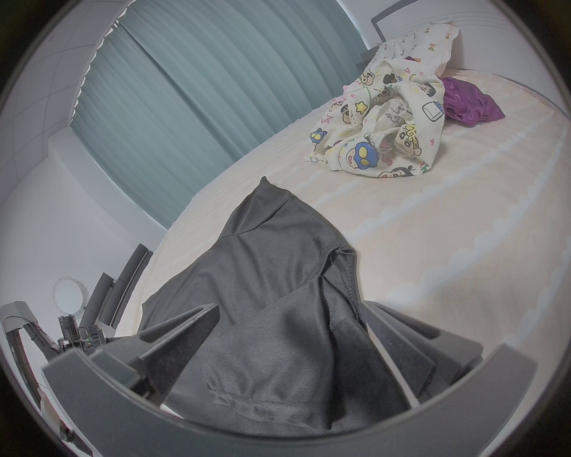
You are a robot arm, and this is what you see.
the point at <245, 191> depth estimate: 44.2 cm
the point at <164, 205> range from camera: 186.3 cm
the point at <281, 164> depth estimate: 42.1 cm
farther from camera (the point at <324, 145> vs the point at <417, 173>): The point at <324, 145>
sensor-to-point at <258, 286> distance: 17.4 cm
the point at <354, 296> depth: 11.2 cm
